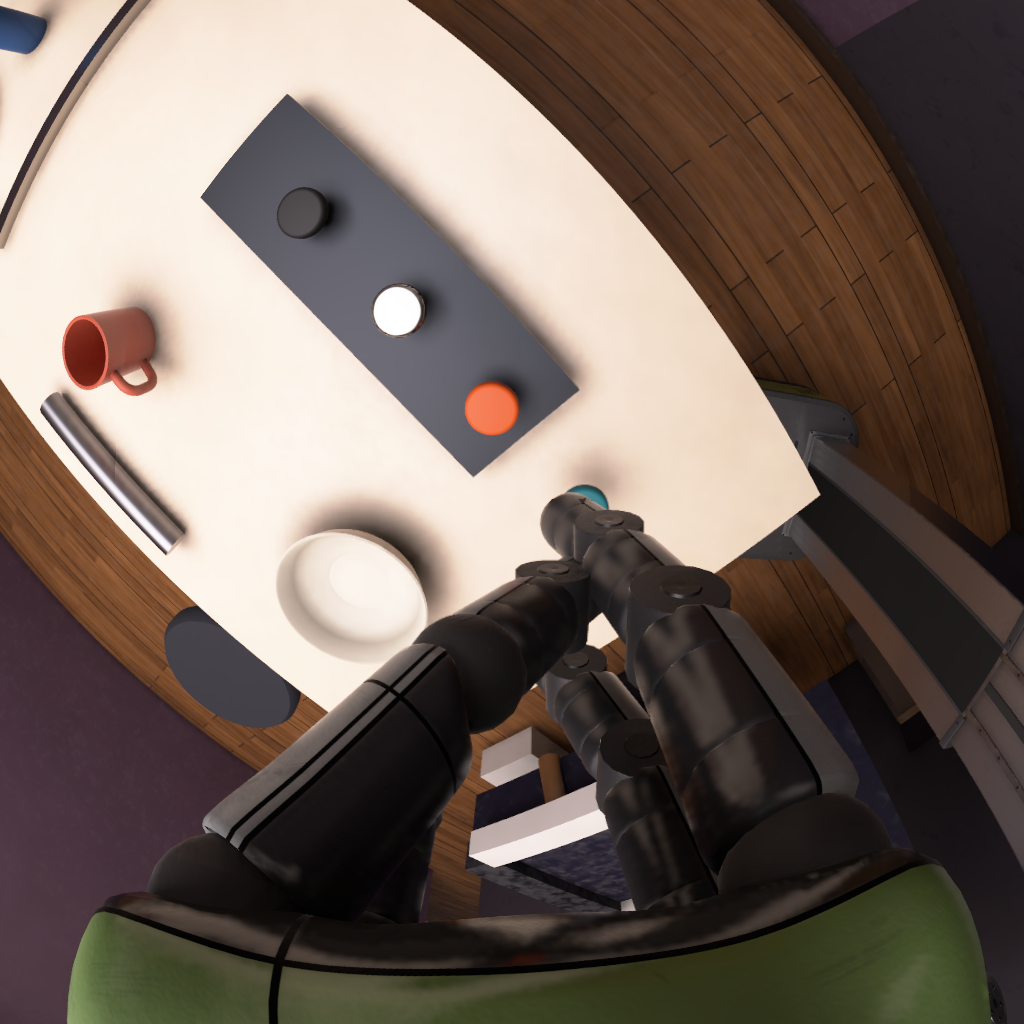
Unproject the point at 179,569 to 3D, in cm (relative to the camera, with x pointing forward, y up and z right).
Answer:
(55.7, -7.5, -43.1)

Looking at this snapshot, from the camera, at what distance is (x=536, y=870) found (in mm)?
1280

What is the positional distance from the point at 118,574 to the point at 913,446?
312.5 cm

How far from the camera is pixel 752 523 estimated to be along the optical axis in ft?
1.633

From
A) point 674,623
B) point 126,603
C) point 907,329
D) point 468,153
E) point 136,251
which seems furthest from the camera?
point 126,603

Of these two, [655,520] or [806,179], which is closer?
[655,520]

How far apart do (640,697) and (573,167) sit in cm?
176.9

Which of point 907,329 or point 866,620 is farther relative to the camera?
point 907,329

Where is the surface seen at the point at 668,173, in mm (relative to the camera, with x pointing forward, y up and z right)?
(1059, 871, 403)

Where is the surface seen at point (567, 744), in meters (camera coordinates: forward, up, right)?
(1.986, -0.986, 0.235)

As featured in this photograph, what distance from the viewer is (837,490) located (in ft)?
3.223

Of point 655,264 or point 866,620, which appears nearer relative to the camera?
point 655,264

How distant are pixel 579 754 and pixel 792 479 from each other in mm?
470

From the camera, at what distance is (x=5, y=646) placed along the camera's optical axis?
144.0 cm

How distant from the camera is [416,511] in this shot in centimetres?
50.6

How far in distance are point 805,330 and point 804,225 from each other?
0.307 m

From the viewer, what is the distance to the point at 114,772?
5.248 feet

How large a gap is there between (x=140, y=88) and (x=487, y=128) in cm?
39.7

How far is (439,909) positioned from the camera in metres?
3.057

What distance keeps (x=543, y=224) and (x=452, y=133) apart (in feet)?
0.380

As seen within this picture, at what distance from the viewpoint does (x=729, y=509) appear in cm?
49.2

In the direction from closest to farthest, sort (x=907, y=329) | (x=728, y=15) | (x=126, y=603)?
(x=728, y=15)
(x=907, y=329)
(x=126, y=603)

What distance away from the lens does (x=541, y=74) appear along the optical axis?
0.951 meters
